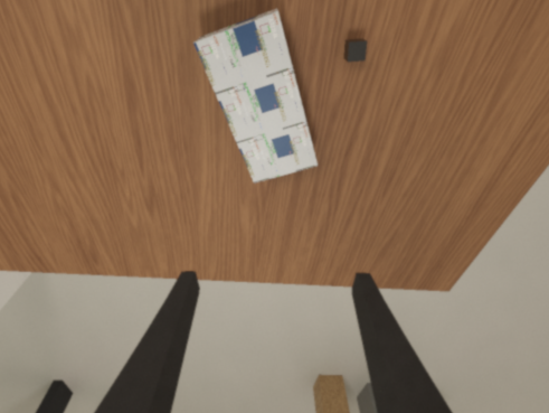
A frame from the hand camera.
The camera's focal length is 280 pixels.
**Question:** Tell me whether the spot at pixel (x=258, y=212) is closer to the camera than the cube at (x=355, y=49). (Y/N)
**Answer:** N

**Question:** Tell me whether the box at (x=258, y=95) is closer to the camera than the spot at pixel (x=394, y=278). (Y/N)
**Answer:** Y

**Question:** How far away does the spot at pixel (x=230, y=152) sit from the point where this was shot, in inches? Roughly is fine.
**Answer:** 16 inches

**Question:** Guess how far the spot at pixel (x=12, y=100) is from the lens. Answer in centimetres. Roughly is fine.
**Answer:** 35 centimetres

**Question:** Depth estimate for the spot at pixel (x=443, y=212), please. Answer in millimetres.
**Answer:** 490 millimetres

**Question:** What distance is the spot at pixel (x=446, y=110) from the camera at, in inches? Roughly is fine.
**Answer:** 15 inches

